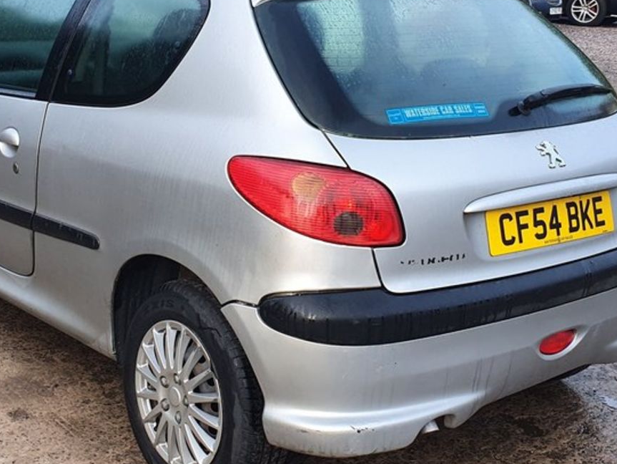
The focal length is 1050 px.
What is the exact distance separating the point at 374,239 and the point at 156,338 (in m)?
0.77

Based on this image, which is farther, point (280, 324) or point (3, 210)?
point (3, 210)

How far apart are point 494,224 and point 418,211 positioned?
0.84ft

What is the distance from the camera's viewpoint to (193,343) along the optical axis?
2903 mm

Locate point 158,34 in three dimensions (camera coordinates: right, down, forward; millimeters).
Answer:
(-460, -603, 3159)

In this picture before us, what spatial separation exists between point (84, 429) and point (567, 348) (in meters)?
1.55

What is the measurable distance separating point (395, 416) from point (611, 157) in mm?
1049

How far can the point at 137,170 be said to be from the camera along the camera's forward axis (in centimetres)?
299

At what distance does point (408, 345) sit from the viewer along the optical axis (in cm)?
263

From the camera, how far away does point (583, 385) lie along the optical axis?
397cm

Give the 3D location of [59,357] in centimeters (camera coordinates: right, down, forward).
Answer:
(-95, 48, 397)

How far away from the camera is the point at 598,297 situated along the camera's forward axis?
3.04 metres

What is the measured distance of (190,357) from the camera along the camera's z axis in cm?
291

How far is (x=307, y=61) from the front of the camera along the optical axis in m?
2.82

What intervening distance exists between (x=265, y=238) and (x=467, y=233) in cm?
52

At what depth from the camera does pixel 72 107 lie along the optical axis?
10.9 feet

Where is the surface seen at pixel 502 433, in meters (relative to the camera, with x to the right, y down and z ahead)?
(0.64, 0.66, 3.58)

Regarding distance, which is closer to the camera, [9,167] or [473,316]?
[473,316]

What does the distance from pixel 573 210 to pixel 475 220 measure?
0.40 m

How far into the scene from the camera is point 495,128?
2900 mm

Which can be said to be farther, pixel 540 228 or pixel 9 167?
pixel 9 167
